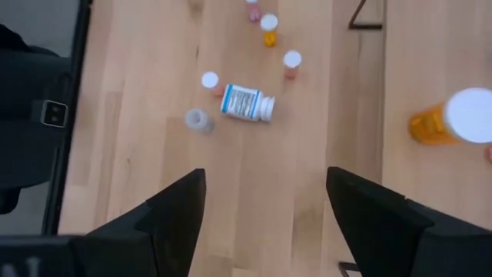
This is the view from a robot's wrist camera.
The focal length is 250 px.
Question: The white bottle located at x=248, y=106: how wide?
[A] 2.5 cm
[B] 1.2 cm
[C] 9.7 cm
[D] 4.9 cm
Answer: [D] 4.9 cm

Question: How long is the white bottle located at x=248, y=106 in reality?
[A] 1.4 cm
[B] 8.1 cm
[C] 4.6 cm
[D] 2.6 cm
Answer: [B] 8.1 cm

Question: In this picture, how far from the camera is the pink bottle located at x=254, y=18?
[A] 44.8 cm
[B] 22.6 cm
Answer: [A] 44.8 cm

